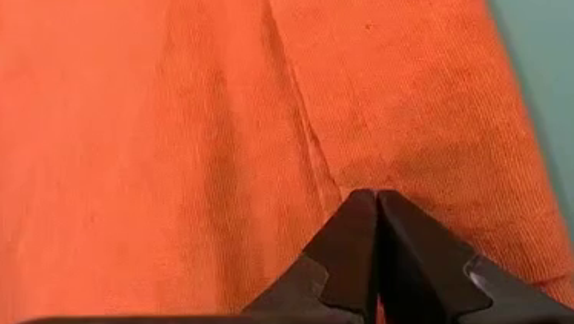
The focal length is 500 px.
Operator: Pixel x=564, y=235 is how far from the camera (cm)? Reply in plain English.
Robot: Along the camera's viewing axis, pixel x=564, y=235 is 9.2cm out.
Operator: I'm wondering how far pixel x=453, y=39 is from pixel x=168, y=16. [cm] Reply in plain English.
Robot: The distance of pixel x=168, y=16 from pixel x=453, y=39 is about 7.6cm.
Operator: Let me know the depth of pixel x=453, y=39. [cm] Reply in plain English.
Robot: From the viewpoint of this photo, pixel x=453, y=39 is 10.3cm away.
